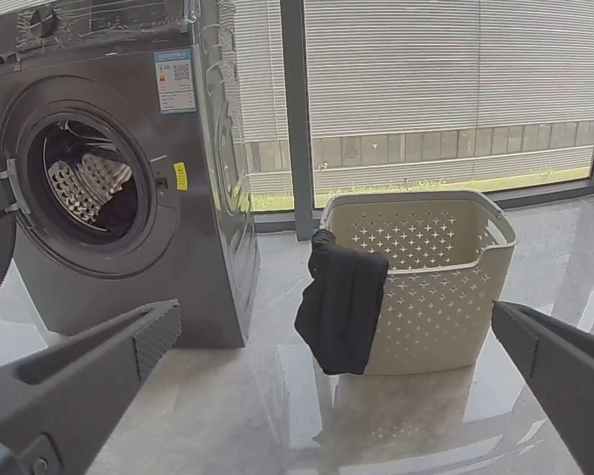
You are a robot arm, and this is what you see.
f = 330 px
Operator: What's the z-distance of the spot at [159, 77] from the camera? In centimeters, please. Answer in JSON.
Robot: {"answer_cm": 51.4}
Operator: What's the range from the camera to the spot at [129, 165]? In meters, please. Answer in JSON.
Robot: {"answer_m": 0.611}
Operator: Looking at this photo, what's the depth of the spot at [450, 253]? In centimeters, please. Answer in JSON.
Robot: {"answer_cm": 82.3}
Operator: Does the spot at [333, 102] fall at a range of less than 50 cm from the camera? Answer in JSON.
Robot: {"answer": false}
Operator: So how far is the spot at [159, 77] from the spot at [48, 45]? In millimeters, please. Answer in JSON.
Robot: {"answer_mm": 242}
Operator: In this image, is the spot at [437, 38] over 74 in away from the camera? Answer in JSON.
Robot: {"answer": false}
